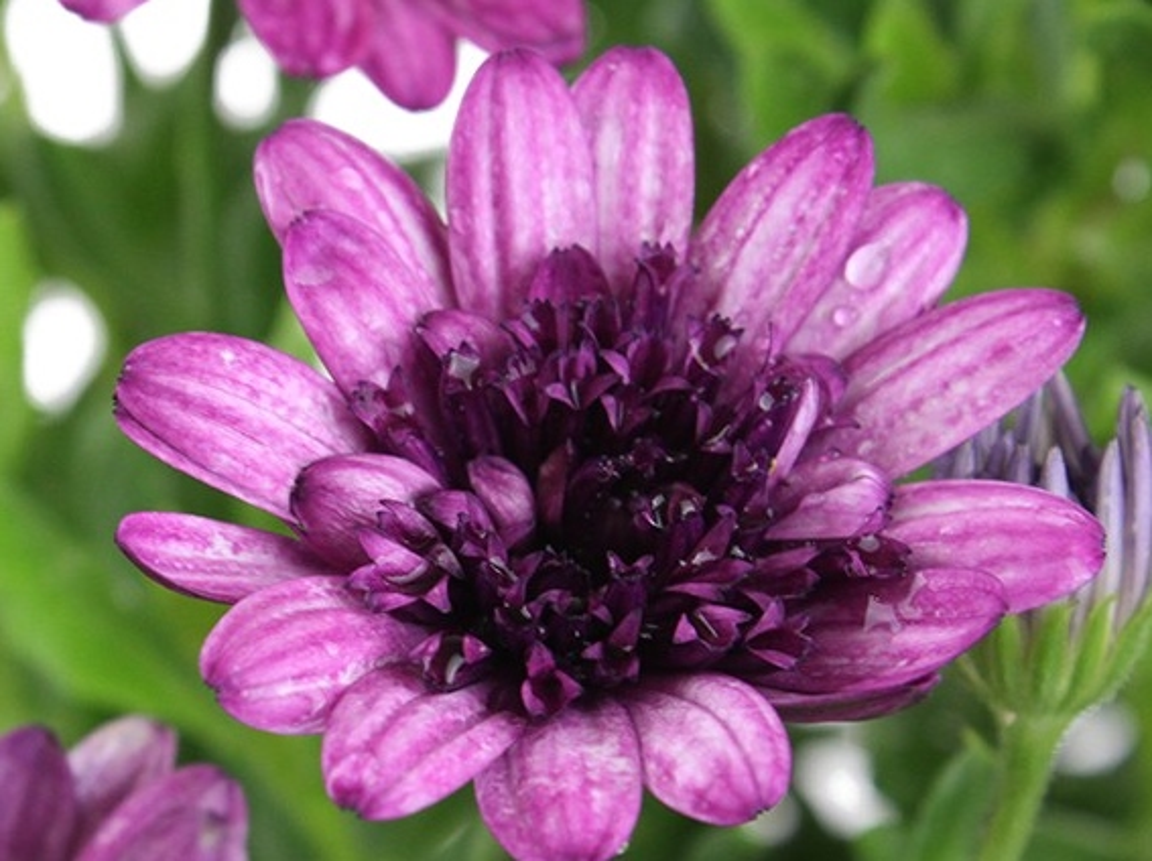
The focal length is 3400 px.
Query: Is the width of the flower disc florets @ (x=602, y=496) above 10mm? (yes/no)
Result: Yes
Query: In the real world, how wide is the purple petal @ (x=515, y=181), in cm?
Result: About 0.7cm
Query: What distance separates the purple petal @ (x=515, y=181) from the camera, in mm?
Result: About 173mm
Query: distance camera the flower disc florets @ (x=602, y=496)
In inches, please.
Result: About 6.8in
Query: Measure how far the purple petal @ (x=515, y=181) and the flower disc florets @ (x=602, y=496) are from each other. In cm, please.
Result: About 1.7cm
